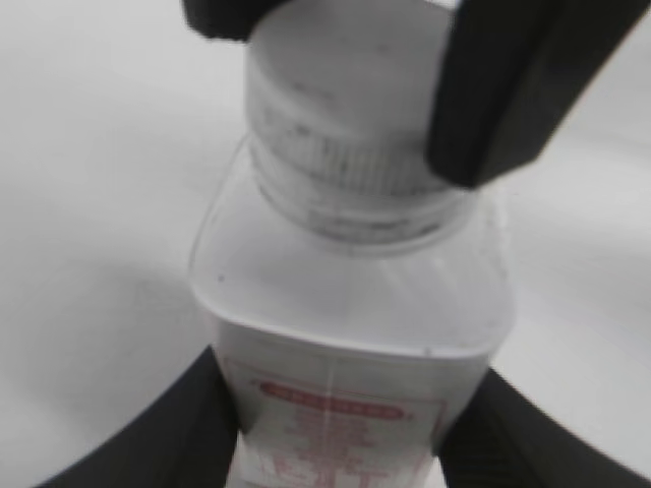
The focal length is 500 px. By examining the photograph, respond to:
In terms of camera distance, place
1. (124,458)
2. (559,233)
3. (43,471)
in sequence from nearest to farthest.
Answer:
(124,458)
(43,471)
(559,233)

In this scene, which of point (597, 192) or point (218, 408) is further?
point (597, 192)

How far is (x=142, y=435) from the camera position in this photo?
79 mm

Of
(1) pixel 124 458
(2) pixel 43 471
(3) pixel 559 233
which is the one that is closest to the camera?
(1) pixel 124 458

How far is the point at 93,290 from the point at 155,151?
0.234 ft

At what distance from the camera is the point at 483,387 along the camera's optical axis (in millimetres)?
92

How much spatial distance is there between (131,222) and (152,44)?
122mm

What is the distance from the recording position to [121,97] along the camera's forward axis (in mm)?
236

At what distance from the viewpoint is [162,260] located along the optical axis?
0.183 m

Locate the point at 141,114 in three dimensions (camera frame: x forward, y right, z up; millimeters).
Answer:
(231, -86, 53)

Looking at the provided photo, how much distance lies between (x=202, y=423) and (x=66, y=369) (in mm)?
87

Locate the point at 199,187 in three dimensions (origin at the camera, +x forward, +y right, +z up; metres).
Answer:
(0.208, -0.054, 0.018)

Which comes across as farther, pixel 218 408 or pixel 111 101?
pixel 111 101

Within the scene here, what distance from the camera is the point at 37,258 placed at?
0.576 ft

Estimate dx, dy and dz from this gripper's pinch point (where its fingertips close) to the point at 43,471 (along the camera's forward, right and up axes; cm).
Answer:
(1.5, -7.9, -3.3)

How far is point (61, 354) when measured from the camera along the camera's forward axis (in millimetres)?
155

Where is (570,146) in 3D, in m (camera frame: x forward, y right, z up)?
(0.258, 0.124, 0.043)

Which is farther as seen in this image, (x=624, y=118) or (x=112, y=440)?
(x=624, y=118)

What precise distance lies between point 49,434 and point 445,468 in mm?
108

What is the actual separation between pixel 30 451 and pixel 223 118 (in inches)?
6.13

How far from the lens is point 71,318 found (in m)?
0.163

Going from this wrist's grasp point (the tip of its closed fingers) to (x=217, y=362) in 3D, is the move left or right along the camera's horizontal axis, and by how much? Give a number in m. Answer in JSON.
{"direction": "left", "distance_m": 0.025}

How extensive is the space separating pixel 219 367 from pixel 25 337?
0.305 feet

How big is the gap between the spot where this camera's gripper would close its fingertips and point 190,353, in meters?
0.062

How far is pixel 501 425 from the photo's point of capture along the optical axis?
81mm

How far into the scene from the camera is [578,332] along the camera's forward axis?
0.189m

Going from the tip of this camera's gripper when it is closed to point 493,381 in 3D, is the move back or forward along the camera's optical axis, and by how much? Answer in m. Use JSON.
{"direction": "back", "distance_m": 0.026}
